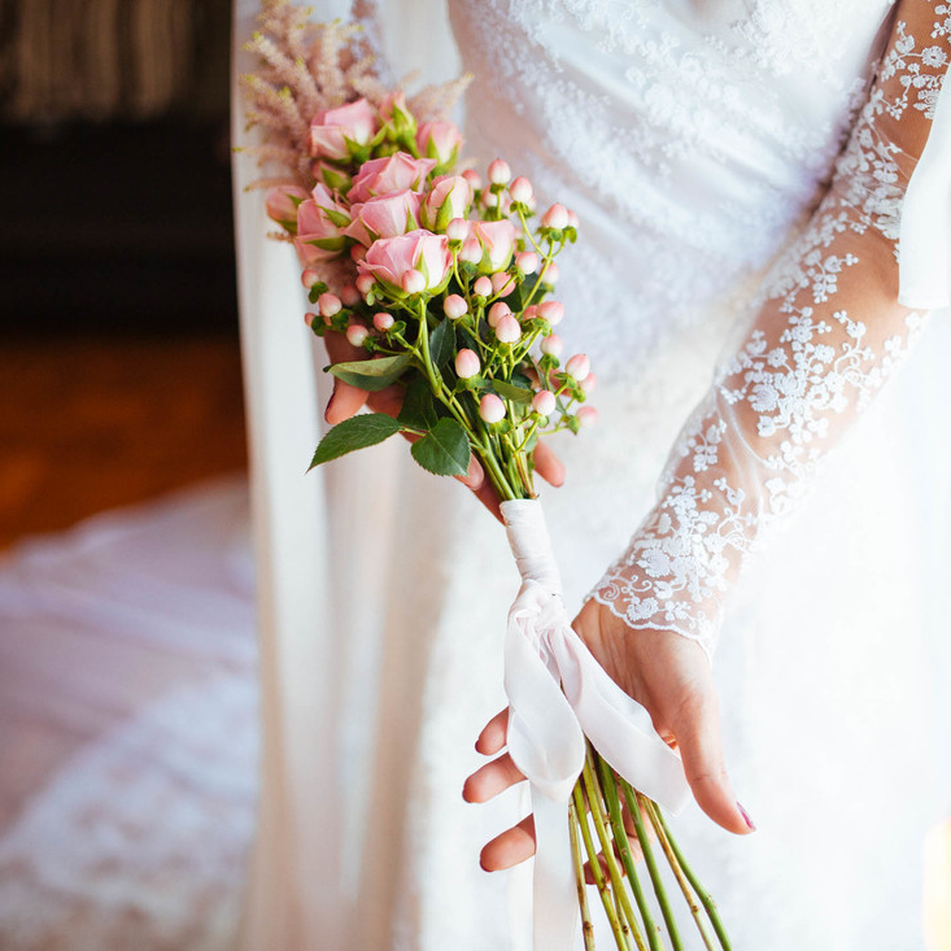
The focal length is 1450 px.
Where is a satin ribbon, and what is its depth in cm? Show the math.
Pixel: (561, 723)
Edges: (536, 505), (579, 941)
Apparent span = sqrt((579 - 536)**2 + (941 - 505)**2) = 438 px
True span ~ 19.5 cm
Depth = focal length * true span / apparent span = 1450 * 19.5 / 438 = 64.6 cm
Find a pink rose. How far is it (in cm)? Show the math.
Pixel: (410, 261)
Edges: (360, 264), (452, 260)
Apparent span = sqrt((452 - 360)**2 + (264 - 260)**2) = 92 px
True span ~ 3.8 cm
Depth = focal length * true span / apparent span = 1450 * 3.8 / 92 = 59.9 cm
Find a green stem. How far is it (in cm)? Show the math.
Pixel: (627, 853)
Edges: (598, 757), (655, 950)
Apparent span = sqrt((655 - 598)**2 + (950 - 757)**2) = 201 px
True span ~ 8.8 cm
Depth = focal length * true span / apparent span = 1450 * 8.8 / 201 = 63.5 cm
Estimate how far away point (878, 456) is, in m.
0.764
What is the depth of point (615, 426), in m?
0.806
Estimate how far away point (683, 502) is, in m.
0.694
